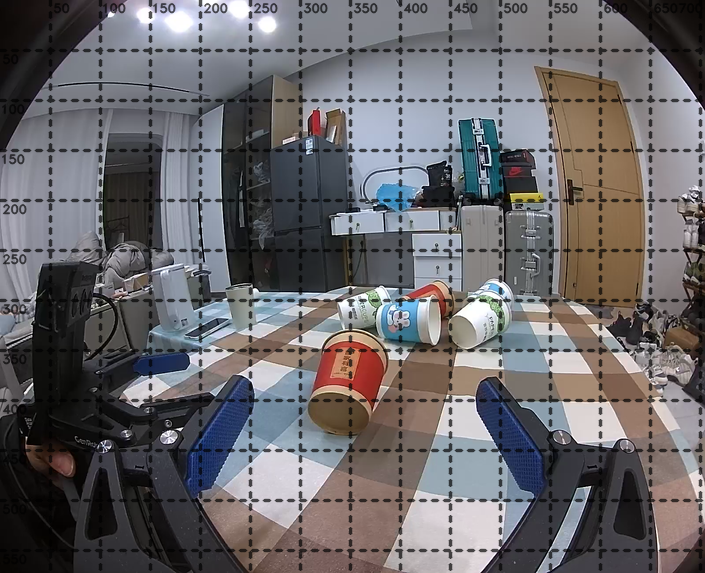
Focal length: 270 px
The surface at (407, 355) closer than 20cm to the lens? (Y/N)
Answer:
N
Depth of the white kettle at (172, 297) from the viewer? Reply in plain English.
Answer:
I'd say 82cm.
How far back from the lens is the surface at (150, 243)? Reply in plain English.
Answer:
350cm or so.
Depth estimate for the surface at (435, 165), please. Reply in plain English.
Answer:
Depth: 183cm.
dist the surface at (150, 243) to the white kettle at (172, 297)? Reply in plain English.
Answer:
The distance is about 413cm.
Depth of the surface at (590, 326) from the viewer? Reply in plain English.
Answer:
41cm from the camera.
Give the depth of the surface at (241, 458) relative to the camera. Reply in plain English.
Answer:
The depth is 19cm.
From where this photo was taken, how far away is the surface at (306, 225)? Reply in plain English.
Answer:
236cm from the camera.
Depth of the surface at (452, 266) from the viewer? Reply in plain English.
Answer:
Its depth is about 188cm.
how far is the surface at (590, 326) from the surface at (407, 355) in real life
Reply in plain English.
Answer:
My estimate is 40cm.
